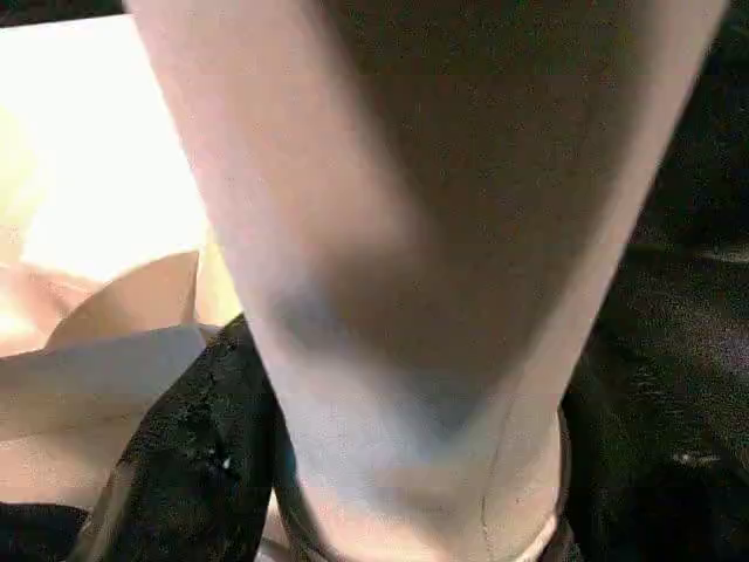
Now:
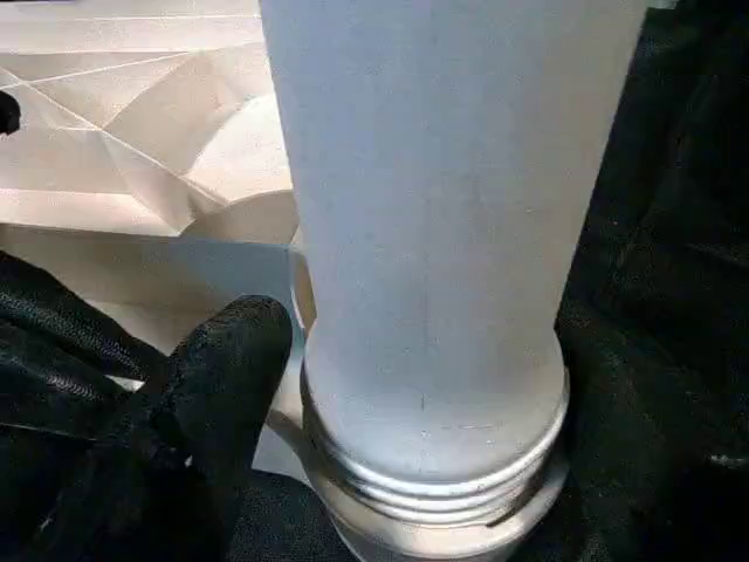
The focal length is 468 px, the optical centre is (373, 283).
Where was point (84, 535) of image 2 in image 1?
on the gripper
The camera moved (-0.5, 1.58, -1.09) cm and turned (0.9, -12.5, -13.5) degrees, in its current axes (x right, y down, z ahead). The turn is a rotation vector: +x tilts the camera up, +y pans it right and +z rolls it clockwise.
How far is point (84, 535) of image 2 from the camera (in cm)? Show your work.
Match in image 1: it moves with the camera, so can't triangulate
Depth by eye ~ 5.7 cm
